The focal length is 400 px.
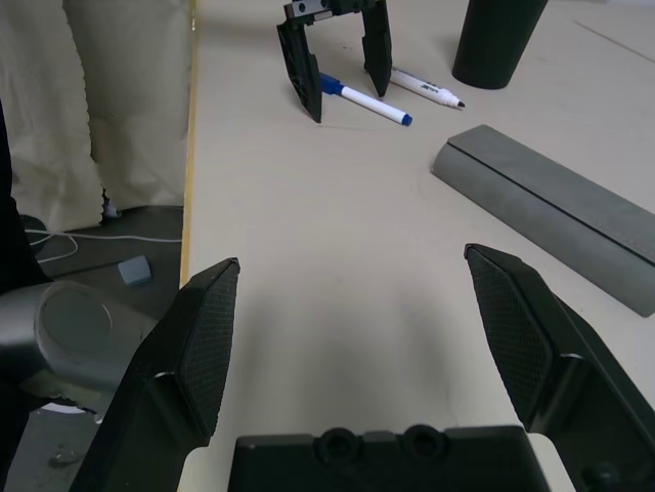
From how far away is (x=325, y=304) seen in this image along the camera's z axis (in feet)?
0.69

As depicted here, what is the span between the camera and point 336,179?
0.28 m

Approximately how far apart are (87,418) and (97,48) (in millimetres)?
804

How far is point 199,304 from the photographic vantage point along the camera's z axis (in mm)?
97

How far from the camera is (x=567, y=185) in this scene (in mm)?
249

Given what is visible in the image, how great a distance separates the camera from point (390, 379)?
0.19 metres

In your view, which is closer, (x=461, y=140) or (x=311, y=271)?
(x=311, y=271)

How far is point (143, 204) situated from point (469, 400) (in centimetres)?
117.6

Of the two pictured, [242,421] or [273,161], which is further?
[273,161]

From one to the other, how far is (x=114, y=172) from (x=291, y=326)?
108.1 cm

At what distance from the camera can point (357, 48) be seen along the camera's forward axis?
450mm

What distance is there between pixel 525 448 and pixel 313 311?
0.15m

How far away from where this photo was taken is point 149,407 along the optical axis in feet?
0.25

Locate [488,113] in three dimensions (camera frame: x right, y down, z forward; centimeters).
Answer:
(15.7, -12.5, 37.7)

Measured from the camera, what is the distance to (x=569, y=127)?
14.72 inches

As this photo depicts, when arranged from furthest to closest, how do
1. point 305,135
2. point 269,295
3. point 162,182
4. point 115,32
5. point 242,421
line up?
1. point 162,182
2. point 115,32
3. point 305,135
4. point 269,295
5. point 242,421

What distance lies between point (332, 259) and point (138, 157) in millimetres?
1024

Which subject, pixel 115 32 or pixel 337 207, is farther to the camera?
pixel 115 32

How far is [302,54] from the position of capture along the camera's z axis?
0.32 metres

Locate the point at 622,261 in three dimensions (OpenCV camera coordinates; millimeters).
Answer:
(164, 9, 217)

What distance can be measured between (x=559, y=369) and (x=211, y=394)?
0.08m

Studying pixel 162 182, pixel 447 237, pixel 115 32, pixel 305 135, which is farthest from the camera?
pixel 162 182

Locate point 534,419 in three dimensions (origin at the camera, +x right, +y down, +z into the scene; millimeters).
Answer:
(46, 38, 87)
